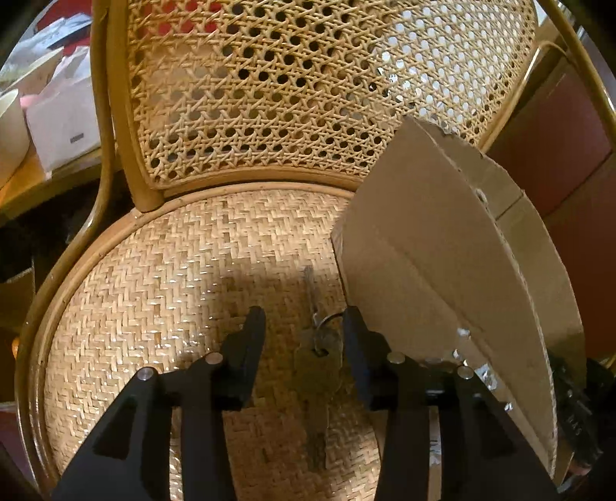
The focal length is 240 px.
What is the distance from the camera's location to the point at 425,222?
95 mm

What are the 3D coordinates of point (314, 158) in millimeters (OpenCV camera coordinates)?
(8, -81, 195)

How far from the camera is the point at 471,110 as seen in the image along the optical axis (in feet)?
0.51

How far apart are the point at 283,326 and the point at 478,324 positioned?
0.347 ft

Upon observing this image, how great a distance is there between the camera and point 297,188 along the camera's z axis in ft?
0.70

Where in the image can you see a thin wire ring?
[328, 317]

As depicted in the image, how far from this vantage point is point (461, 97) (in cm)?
14.7

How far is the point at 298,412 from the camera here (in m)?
0.11

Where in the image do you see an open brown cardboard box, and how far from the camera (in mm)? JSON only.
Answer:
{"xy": [442, 246], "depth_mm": 86}

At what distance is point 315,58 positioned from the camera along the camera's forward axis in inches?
4.65

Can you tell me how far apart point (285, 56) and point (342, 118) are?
0.225 ft

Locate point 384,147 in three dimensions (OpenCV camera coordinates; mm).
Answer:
(72, -95, 192)

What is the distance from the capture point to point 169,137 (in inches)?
4.76

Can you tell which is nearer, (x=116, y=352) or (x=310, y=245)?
(x=116, y=352)

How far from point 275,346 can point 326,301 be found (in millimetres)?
46

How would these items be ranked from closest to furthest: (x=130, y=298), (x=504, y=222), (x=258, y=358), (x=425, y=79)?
(x=258, y=358) → (x=130, y=298) → (x=425, y=79) → (x=504, y=222)

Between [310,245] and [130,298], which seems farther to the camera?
[310,245]

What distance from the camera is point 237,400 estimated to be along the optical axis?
66 millimetres

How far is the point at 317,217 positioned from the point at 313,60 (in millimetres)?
124
